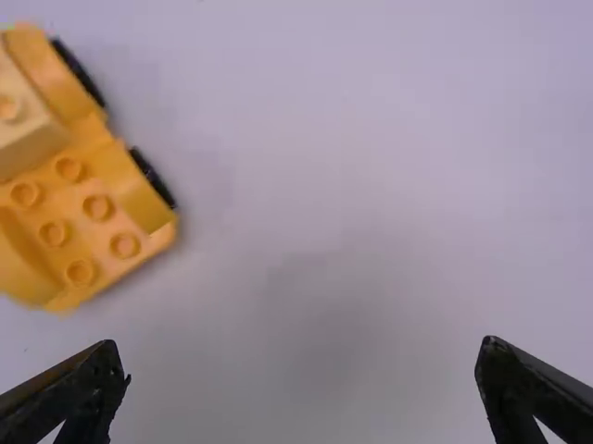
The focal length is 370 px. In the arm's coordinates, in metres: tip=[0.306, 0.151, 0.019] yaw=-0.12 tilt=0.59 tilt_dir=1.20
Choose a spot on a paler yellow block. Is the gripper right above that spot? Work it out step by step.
Paler yellow block: pixel (19, 120)
Spot straight below the gripper: (278, 326)
Offset right in the image ≈ -0.082 m
Offset up in the image ≈ 0.069 m
Image right, in the arm's axes = (cos(yaw), sin(yaw)) = (cos(-0.12), sin(-0.12)) = (0.993, -0.120)
Image up, in the arm's axes = (-sin(yaw), cos(yaw)) = (0.120, 0.993)
Move = offset right × image right + offset up × image up = -0.082 × (0.993, -0.120) + 0.069 × (0.120, 0.993) = (-0.073, 0.078) m
New position = tip + move = (0.306, 0.151) + (-0.073, 0.078) = (0.233, 0.229) m
Distance to move = √((-0.073)² + 0.078²) = 0.107 m
Lined up (within 0.02 m)? 0.107 ≥ 0.02, so no
